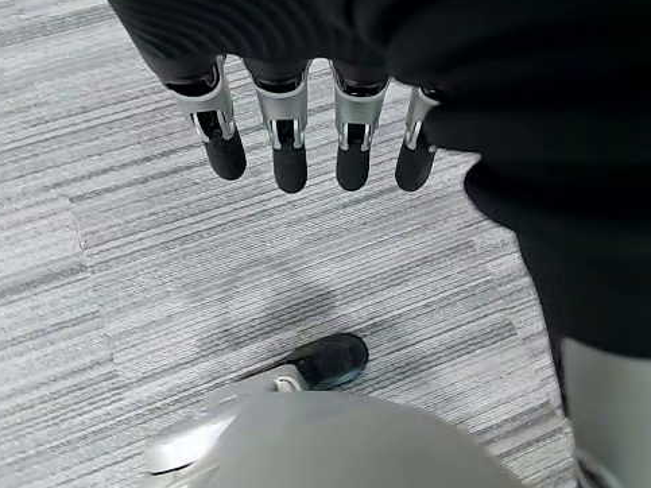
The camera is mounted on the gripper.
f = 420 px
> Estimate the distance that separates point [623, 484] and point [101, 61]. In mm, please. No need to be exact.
789 mm
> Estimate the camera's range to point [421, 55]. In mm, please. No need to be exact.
66 mm
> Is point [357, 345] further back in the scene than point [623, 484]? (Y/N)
Y
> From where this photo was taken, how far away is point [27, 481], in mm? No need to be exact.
491 mm
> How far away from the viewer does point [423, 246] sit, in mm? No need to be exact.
630 mm
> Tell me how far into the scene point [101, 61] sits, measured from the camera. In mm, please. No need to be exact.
672 mm
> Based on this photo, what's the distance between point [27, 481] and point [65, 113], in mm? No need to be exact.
508 mm
